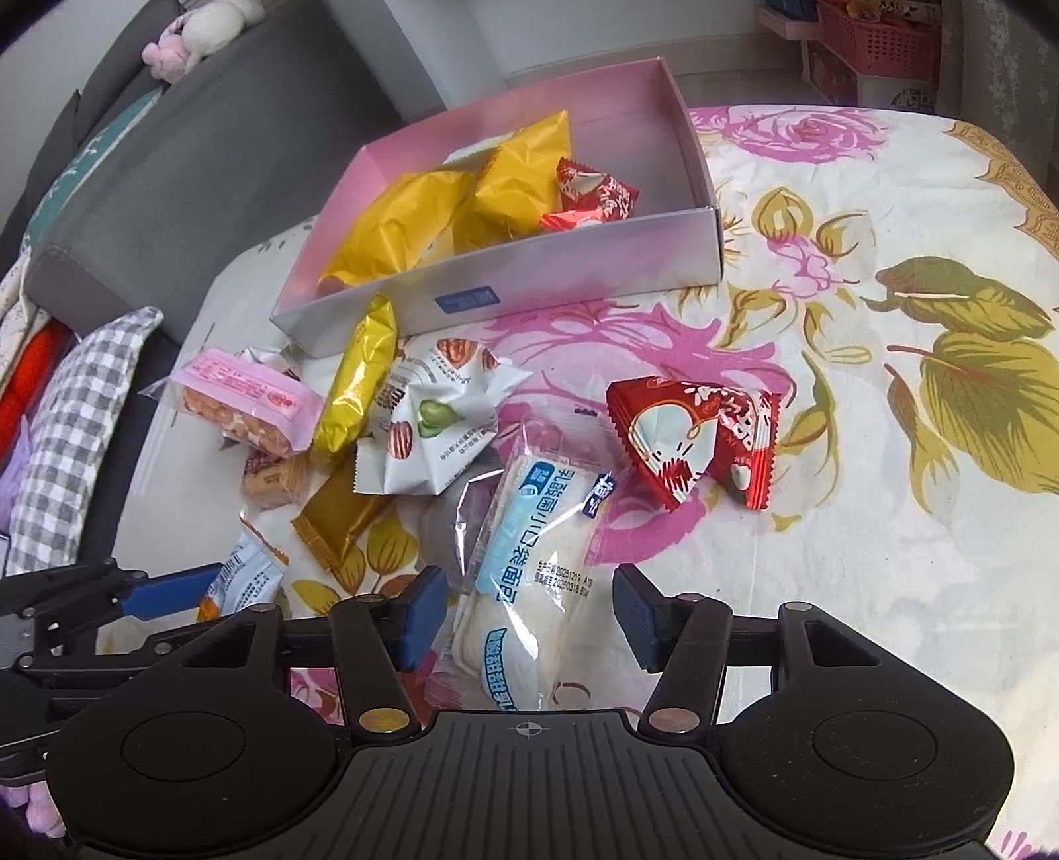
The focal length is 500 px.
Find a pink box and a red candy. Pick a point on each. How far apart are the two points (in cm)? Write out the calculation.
Pink box: at (630, 124), depth ≈ 28.8 cm
Red candy: at (682, 431), depth ≈ 15.5 cm
Gap across the image ≈ 22.9 cm
Depth gap = 28.8 - 15.5 = 13.3 cm
Straight-line distance = √(gap across the image² + depth gap²) = √(22.9² + 13.3²) = 26.5 cm
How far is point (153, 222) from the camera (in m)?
0.417
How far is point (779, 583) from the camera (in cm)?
15.3
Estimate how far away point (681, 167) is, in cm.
25.1
